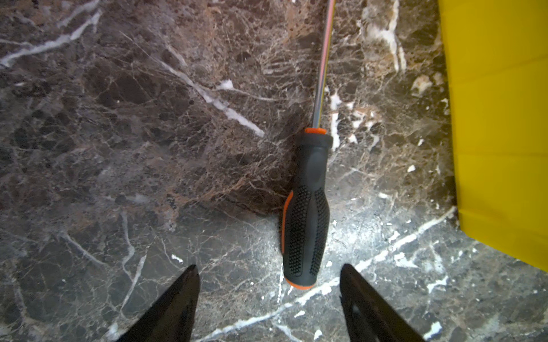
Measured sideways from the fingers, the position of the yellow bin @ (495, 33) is 127mm right.
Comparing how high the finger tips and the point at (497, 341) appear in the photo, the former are higher.
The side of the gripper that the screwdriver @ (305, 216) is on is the right.
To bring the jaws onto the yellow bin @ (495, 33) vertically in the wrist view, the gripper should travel 102mm up.
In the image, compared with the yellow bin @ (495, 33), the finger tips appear lower.
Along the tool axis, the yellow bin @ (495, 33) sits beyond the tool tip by 63mm.
